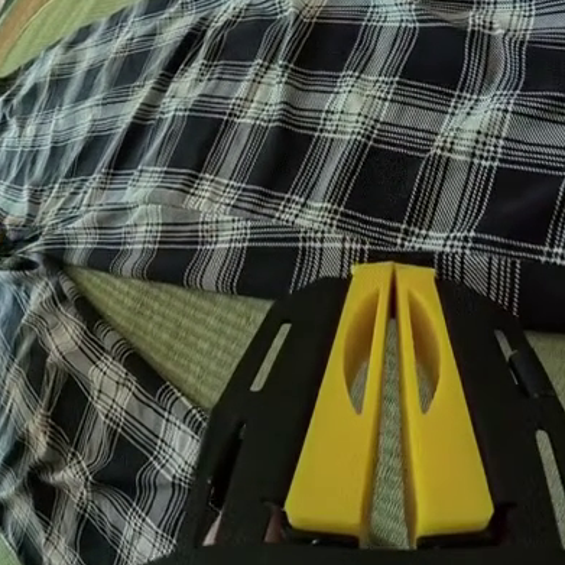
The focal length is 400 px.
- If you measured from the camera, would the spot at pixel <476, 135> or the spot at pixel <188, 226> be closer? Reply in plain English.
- The closer one is the spot at pixel <476, 135>.
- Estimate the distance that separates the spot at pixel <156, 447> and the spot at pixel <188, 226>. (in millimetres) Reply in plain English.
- Around 113 millimeters, point to point.
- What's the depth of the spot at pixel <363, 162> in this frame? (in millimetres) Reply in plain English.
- 172 millimeters or so.
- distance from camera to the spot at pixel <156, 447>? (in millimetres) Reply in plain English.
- Roughly 196 millimeters from the viewpoint.
